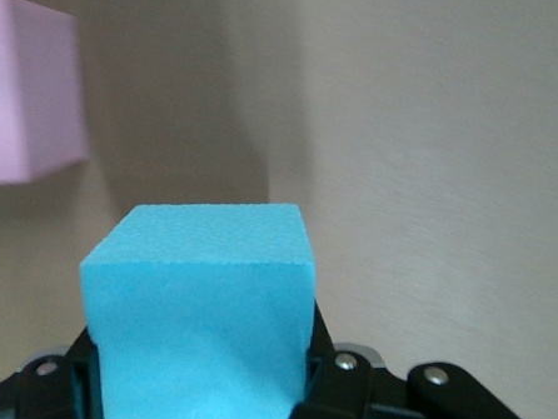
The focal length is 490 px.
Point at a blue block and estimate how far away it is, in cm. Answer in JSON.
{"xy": [199, 292], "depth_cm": 11.4}
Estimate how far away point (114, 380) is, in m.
0.118
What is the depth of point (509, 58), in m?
0.198
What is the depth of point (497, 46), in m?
0.198
